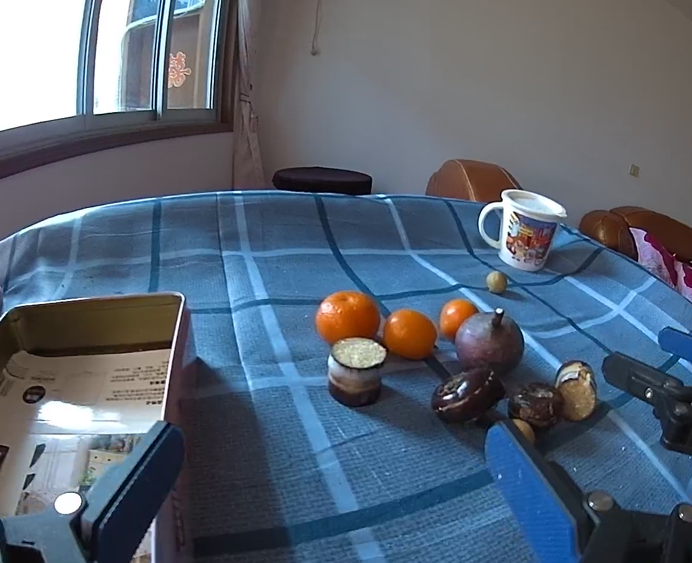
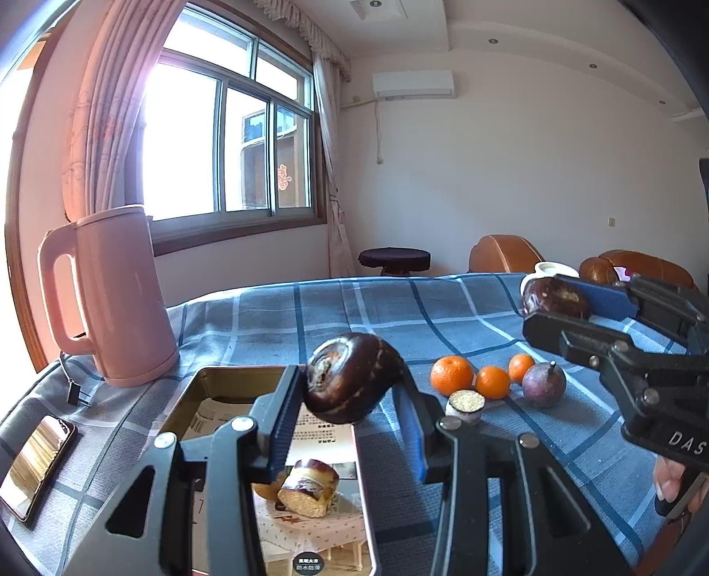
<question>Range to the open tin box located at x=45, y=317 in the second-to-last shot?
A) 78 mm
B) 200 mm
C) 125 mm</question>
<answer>B) 200 mm</answer>
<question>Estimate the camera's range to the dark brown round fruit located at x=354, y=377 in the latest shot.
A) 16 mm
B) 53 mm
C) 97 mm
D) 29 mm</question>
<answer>C) 97 mm</answer>
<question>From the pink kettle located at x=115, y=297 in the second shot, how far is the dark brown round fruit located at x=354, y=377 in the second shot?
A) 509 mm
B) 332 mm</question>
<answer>B) 332 mm</answer>
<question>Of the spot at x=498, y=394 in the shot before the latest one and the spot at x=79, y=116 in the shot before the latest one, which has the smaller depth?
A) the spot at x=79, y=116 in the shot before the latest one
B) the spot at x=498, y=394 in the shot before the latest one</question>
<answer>B) the spot at x=498, y=394 in the shot before the latest one</answer>
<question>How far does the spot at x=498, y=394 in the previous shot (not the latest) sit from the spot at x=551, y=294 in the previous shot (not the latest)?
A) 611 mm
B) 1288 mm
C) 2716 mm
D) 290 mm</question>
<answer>D) 290 mm</answer>
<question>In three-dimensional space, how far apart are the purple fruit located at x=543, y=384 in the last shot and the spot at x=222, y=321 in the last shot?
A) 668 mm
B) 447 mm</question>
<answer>B) 447 mm</answer>
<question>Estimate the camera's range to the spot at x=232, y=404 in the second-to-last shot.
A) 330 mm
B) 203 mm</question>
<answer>B) 203 mm</answer>
